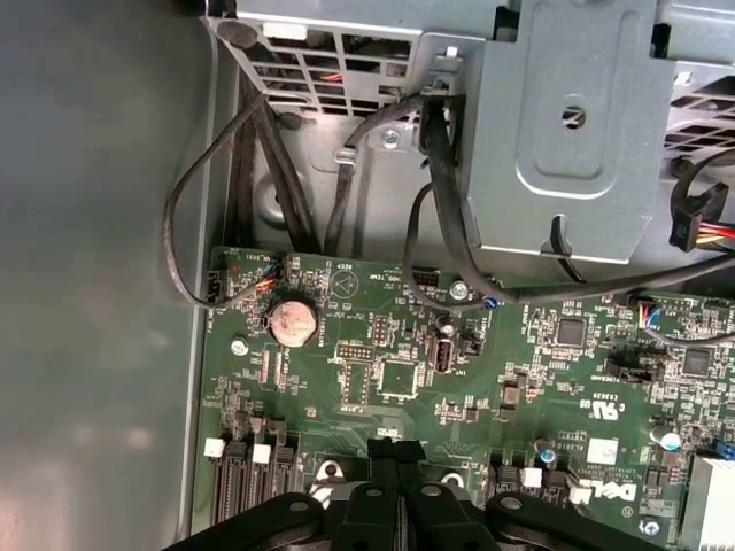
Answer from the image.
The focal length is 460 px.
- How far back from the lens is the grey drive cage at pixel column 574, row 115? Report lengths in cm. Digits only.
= 11
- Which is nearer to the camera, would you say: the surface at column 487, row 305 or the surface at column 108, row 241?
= surface at column 108, row 241
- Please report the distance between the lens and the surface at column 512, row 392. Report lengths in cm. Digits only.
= 20
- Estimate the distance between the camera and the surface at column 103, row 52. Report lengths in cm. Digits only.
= 12
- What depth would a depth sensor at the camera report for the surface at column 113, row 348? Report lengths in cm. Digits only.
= 14
